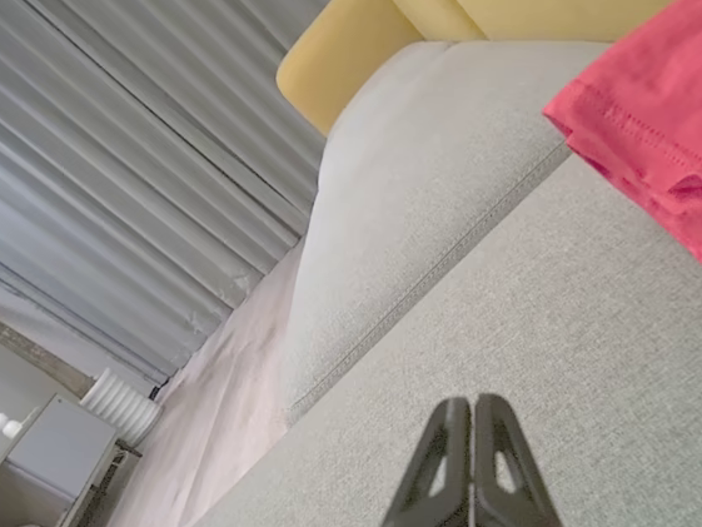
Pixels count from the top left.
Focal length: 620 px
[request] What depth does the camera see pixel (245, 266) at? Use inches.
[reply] 155.6 in, roughly.
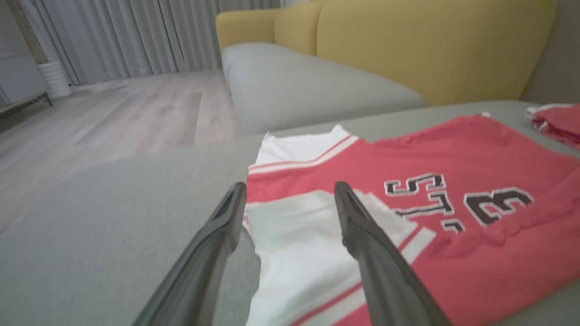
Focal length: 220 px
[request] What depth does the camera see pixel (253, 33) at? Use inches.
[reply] 94.3 in, roughly.
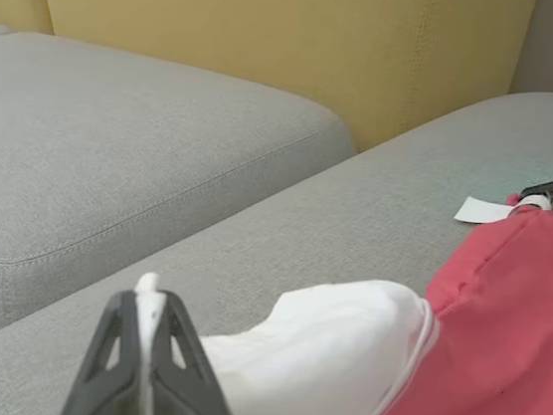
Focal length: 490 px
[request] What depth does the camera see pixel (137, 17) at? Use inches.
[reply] 41.8 in, roughly.
